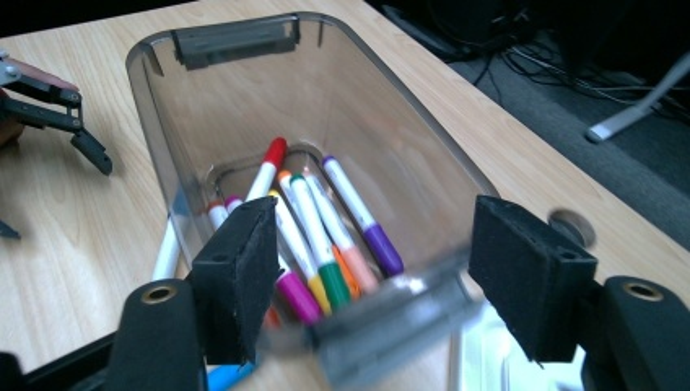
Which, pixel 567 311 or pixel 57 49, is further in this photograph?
pixel 57 49

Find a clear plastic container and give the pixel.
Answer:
(236,39)

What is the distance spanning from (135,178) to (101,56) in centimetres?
19.8

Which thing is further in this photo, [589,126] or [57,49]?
[589,126]

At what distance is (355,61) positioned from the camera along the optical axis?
0.913 feet

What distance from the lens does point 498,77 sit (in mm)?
1638

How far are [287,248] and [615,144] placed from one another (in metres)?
1.677

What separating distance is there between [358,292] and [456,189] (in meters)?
0.108

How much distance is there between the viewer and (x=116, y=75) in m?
0.399

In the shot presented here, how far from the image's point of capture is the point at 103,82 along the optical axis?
391 mm

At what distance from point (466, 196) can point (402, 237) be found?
10.9cm

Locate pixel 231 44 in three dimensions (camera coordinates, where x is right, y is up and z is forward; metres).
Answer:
(-0.086, 0.116, 0.270)

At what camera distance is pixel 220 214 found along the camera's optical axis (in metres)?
0.291

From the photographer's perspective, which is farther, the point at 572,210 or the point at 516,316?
the point at 572,210

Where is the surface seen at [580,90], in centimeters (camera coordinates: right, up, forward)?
(111.2, 49.6, 165.6)

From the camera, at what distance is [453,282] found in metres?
0.192

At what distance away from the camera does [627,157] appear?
142.2 cm

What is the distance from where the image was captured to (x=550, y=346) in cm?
6.9
